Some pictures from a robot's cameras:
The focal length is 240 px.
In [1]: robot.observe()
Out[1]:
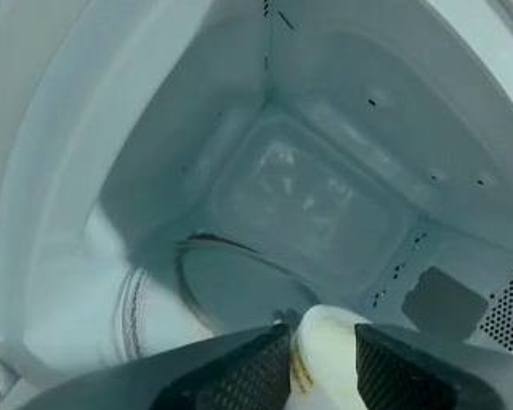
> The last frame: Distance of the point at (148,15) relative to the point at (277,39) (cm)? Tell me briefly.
About 10.1 centimetres apart.
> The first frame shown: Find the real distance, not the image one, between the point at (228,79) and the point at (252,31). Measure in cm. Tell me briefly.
4.9 centimetres
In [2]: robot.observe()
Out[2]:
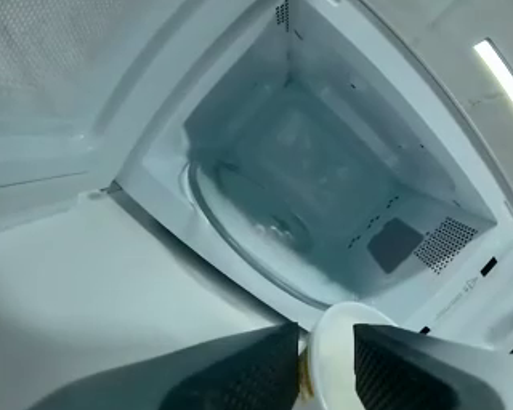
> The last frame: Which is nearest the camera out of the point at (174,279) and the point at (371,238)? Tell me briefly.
Closer: the point at (174,279)
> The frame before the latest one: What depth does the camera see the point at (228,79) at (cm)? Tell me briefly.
I'd estimate 15.7 centimetres.
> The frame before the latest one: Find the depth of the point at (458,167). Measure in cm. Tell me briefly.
About 15.2 centimetres from the camera.
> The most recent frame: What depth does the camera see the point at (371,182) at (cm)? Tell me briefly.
Roughly 41.2 centimetres from the viewpoint.
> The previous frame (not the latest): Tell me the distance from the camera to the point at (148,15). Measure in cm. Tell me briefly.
Approximately 5.3 centimetres.
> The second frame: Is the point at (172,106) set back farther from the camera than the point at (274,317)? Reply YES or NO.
NO.
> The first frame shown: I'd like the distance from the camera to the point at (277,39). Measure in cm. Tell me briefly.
Around 13.0 centimetres.
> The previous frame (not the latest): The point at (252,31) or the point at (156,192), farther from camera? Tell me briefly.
The point at (156,192).
